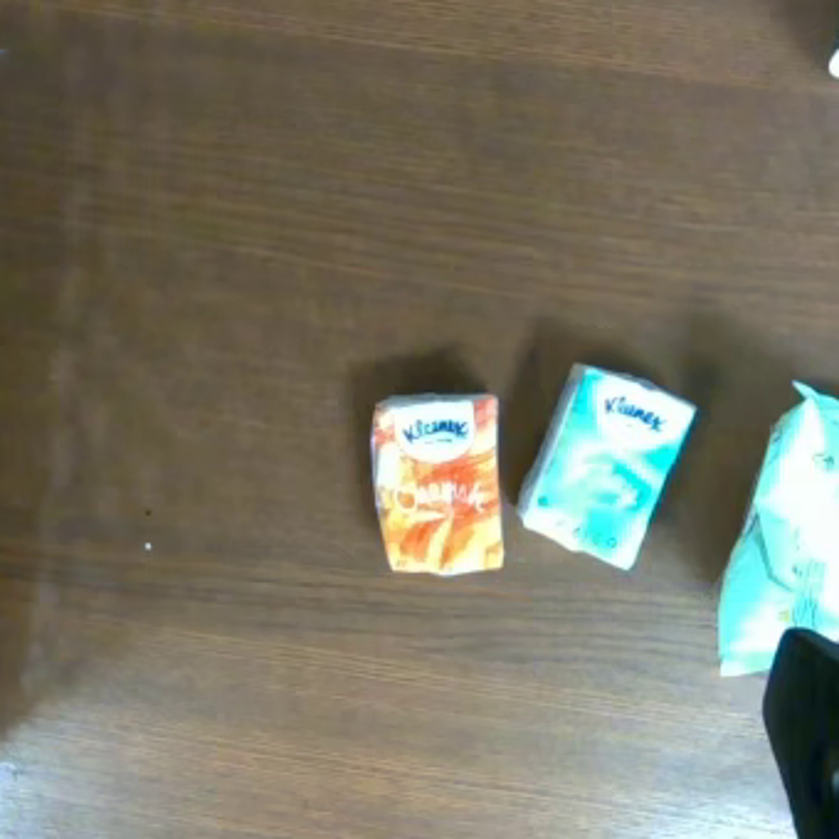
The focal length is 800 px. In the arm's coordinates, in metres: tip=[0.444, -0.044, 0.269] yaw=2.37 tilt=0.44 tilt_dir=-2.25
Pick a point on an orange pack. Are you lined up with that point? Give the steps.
Orange pack: pixel (433, 440)
Spot straight below the gripper: (402, 461)
Gap right in the image: about 0.013 m
Gap up in the image: about 0.010 m
Image right, in the arm's axes = (cos(yaw), sin(yaw)) = (cos(2.37), sin(2.37)) = (-0.717, 0.697)
Image up, in the arm's axes = (-sin(yaw), cos(yaw)) = (-0.697, -0.717)
Move = gap right * image right + gap up * image up = 0.013 * (-0.717, 0.697) + 0.010 * (-0.697, -0.717) = (-0.016, 0.002) m
Target = tip + move = (0.444, -0.044) + (-0.016, 0.002) = (0.428, -0.042) m
Distance to move = sqrt((-0.016)^2 + 0.002^2) = 0.016 m
Lined up (within 0.02 m)? 0.016 < 0.02, so yes
